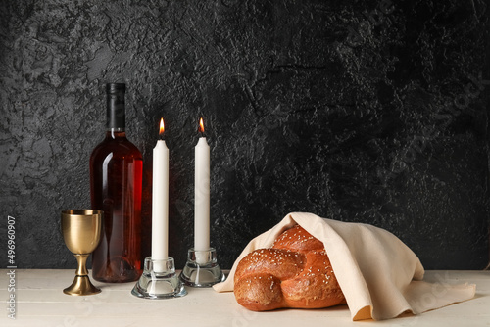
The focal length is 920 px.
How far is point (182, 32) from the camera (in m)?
1.487
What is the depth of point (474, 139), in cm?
150.3
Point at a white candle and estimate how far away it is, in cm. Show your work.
Location: (160, 203)
Opposite edges: (158, 271), (162, 118)
Apparent size = √((162 - 158)² + (271 - 118)²) = 153 px
Real size ≈ 21.8 cm
Depth = focal length · real size / apparent size = 920 · 21.8 / 153 = 131.1 cm
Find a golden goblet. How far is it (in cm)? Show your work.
Location: (81, 245)
Opposite edges: (81, 210), (81, 295)
Apparent size = 295 - 210 = 85 px
Real size ≈ 12.2 cm
Depth = focal length · real size / apparent size = 920 · 12.2 / 85 = 132.0 cm
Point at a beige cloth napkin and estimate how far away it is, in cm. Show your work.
Location: (367, 269)
Opposite edges: (261, 234), (468, 299)
Apparent size = √((468 - 261)² + (299 - 234)²) = 217 px
Real size ≈ 30.4 cm
Depth = focal length · real size / apparent size = 920 · 30.4 / 217 = 128.9 cm
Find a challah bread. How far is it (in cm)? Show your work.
Location: (287, 275)
Opposite edges: (234, 281), (332, 270)
Apparent size = √((332 - 234)² + (281 - 270)²) = 99 px
Real size ≈ 13.3 cm
Depth = focal length · real size / apparent size = 920 · 13.3 / 99 = 123.6 cm
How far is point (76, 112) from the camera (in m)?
1.487
